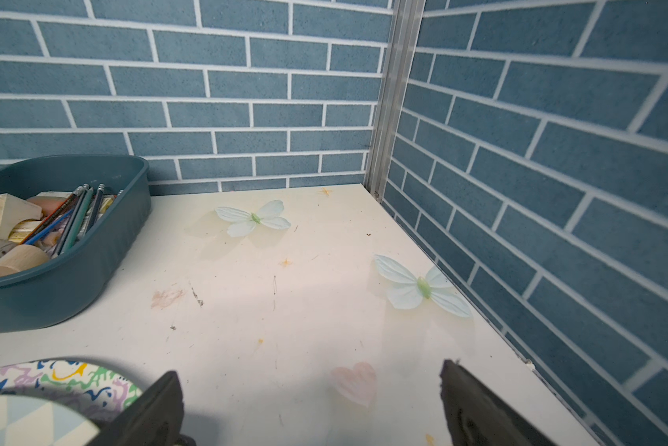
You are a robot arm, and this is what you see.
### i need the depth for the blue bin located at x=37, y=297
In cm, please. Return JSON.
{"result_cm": 21.4}

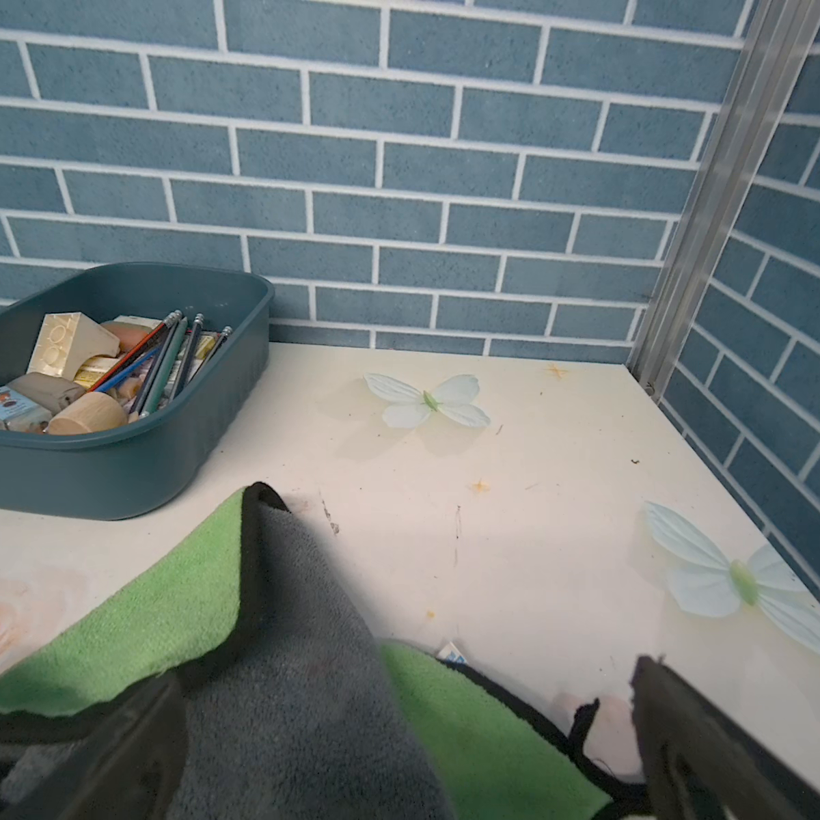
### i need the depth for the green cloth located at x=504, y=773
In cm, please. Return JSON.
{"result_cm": 17.4}

